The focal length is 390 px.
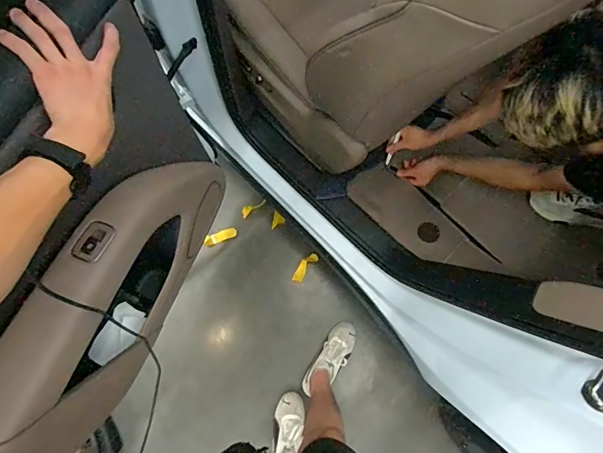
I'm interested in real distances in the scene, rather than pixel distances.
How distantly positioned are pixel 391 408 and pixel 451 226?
0.686 m

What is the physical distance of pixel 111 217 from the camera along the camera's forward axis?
25.71 inches

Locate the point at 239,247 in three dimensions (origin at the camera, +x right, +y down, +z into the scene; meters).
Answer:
(-0.237, 0.081, 1.499)

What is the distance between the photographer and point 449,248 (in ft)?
3.573

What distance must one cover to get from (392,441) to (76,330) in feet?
3.726

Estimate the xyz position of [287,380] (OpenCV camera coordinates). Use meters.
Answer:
(-0.046, 0.531, 1.362)

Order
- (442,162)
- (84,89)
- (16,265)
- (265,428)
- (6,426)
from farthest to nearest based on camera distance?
(265,428) → (442,162) → (6,426) → (84,89) → (16,265)

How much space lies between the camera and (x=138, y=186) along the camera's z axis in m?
0.702

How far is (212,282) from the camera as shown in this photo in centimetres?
149.4

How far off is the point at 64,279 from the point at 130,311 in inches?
14.80

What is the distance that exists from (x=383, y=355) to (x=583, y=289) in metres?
0.852

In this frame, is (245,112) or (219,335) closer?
(245,112)

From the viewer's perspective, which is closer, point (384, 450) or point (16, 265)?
point (16, 265)

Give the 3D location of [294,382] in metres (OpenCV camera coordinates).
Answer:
(-0.024, 0.534, 1.355)

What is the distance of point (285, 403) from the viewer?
1.299 m

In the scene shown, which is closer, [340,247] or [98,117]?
[98,117]

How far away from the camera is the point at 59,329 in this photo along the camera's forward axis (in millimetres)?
569

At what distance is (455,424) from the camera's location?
1.249 m

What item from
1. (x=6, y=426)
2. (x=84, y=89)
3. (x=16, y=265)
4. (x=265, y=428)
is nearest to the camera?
(x=16, y=265)

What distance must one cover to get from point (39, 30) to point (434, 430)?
4.682 feet

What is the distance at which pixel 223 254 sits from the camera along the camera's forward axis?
1498 millimetres

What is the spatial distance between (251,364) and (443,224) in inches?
32.96

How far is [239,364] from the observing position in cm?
142.8
